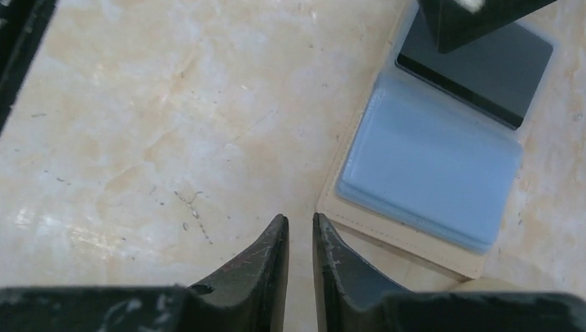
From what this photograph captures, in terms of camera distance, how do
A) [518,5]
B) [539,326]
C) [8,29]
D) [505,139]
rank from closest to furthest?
1. [539,326]
2. [518,5]
3. [8,29]
4. [505,139]

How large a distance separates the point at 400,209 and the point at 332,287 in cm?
12.0

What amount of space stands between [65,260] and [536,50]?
0.28 m

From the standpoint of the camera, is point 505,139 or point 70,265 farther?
point 505,139

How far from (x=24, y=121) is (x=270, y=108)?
11.6 cm

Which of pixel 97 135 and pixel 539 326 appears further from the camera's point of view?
pixel 97 135

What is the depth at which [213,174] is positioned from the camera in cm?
18.3

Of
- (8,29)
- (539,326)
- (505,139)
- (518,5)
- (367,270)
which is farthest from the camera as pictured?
(505,139)

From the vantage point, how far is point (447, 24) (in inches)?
5.27

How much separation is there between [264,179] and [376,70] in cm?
8.6

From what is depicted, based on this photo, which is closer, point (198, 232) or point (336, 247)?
point (336, 247)

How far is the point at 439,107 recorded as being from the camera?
0.626 feet

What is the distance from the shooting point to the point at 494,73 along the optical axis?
0.20 meters

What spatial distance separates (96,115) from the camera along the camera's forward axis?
6.90 inches

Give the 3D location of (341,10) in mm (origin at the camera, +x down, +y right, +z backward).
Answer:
(-85, 27, -192)

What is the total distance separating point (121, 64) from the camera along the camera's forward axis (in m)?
0.18

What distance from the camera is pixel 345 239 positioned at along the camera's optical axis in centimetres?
19.2

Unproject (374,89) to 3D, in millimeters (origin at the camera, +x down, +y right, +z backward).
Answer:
(-41, 44, -187)

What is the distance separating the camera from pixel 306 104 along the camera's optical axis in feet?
0.62

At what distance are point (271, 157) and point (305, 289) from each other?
0.07m

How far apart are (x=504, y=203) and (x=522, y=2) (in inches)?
4.52

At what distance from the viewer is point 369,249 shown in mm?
194

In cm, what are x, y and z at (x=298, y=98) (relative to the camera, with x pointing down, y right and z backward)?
(-3.6, 0.3, -18.9)
